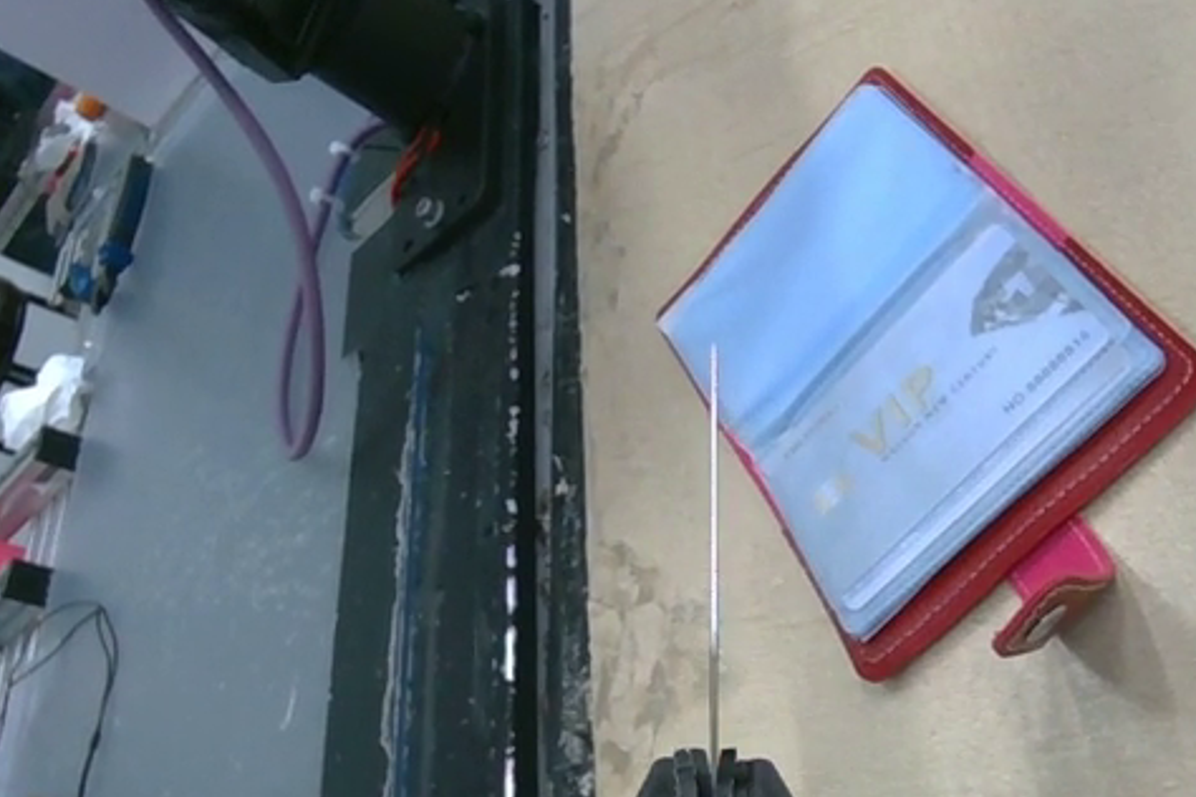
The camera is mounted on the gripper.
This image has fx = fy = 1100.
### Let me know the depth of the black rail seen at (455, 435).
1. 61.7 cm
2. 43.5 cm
2.

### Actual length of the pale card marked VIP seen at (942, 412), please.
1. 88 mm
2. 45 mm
1.

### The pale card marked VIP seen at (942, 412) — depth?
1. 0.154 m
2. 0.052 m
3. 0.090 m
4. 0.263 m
4.

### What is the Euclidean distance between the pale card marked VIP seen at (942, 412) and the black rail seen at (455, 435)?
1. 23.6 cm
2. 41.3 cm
1.

